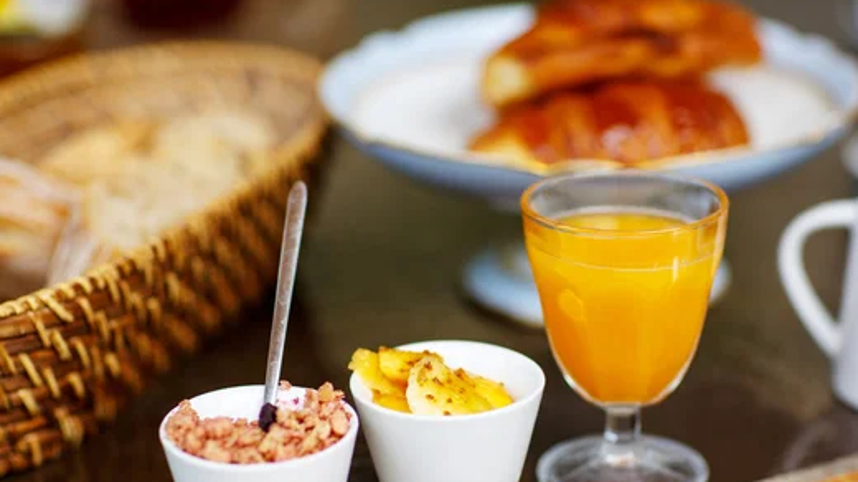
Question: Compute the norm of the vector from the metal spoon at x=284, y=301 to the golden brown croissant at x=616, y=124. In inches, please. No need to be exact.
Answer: Around 10 in

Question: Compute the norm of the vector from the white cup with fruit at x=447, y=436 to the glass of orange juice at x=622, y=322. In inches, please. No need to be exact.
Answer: Around 3 in

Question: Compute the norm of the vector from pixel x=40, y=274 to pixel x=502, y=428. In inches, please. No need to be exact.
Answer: Around 10 in

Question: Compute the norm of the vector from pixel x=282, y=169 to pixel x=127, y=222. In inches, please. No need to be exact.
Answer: Around 3 in

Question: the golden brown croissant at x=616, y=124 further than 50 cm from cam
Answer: Yes

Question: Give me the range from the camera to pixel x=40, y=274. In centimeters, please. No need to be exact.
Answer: Around 87 cm

